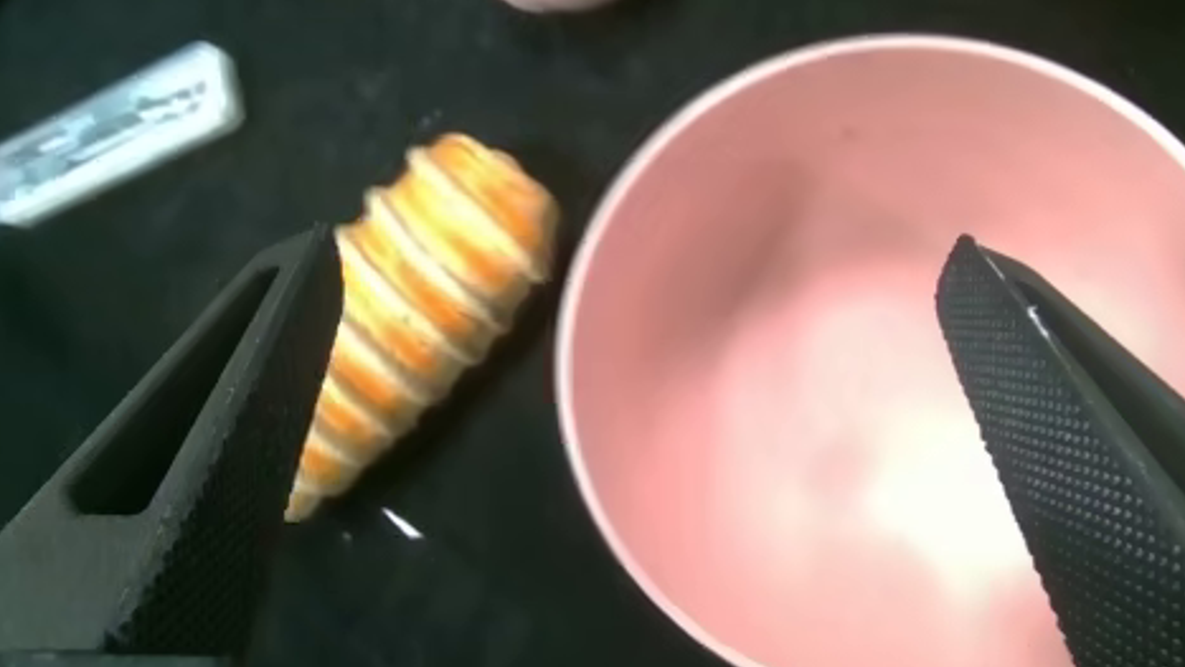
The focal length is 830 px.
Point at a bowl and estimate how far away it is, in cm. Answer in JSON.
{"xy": [914, 343], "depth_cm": 24.2}
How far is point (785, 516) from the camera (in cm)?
23.5
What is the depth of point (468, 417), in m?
0.29
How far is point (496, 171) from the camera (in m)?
0.27
